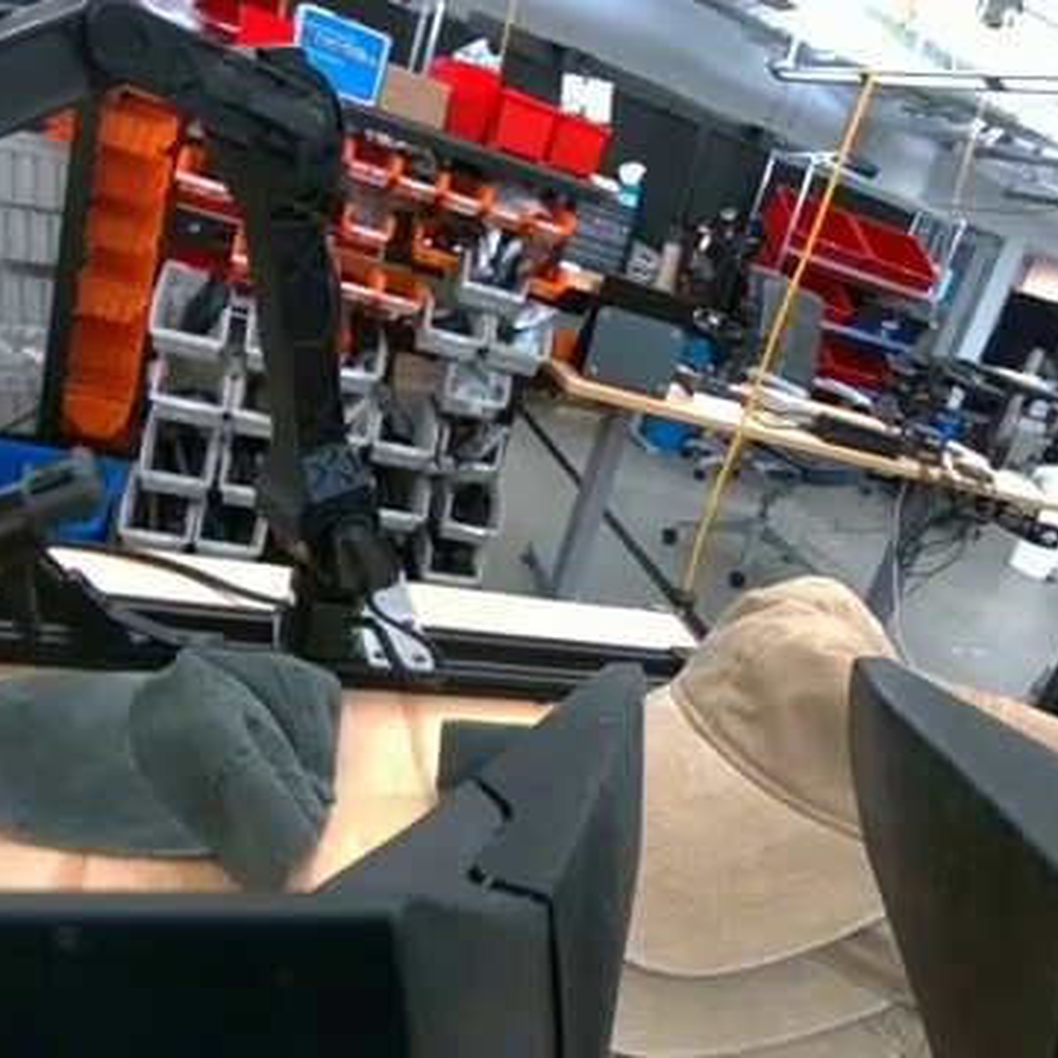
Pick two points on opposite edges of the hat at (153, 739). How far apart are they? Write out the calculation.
Actual size ~ 10.6 cm
Edge pixels: (130, 853), (169, 666)
Size in pixels = sqrt((169 - 130)**2 + (853 - 666)**2) = 191 px
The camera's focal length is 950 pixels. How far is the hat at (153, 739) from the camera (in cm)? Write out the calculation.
Depth = focal length * actual size / size in pixels = 950 * 10.6 / 191 = 52.7 cm
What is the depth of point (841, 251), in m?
5.128
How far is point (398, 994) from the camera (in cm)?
3.5
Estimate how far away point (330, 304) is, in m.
0.578
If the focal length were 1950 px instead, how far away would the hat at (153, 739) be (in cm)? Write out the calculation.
Depth = focal length * actual size / size in pixels = 1950 * 10.6 / 191 = 108.2 cm
